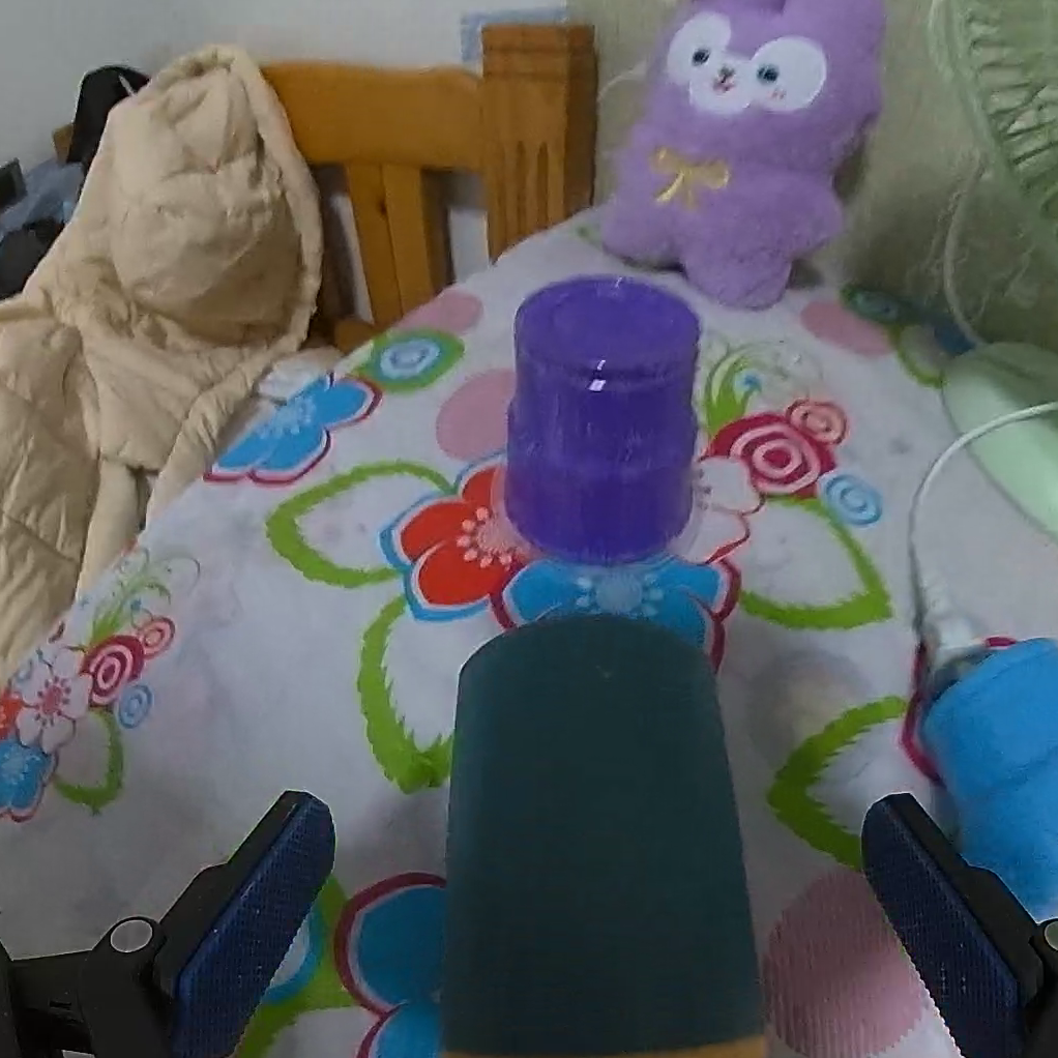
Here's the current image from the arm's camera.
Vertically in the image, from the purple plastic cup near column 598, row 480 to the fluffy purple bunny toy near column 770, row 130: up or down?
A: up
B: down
A
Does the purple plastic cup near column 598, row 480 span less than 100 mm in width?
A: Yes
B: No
A
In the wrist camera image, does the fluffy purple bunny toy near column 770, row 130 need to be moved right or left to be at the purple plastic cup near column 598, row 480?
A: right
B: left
B
